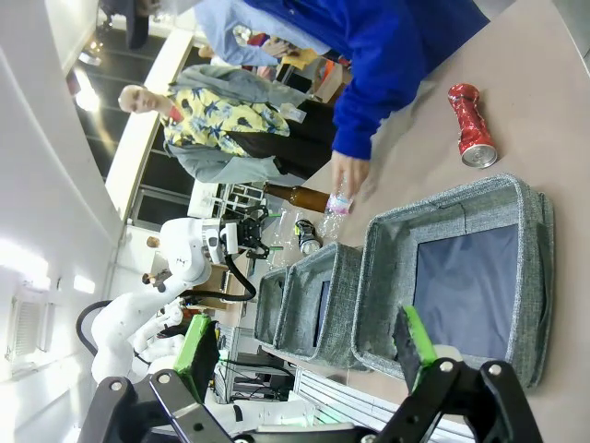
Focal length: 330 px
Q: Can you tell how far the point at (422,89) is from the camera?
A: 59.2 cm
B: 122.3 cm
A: A: 59.2 cm
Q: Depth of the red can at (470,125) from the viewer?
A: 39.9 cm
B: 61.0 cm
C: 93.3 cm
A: A: 39.9 cm
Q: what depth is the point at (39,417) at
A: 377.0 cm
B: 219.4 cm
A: B: 219.4 cm
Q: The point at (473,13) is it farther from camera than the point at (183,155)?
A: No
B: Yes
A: A: No
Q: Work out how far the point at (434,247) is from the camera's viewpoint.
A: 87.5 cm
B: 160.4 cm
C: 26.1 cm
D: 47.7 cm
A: D: 47.7 cm
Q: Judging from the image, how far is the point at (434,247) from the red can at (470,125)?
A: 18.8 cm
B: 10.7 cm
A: A: 18.8 cm
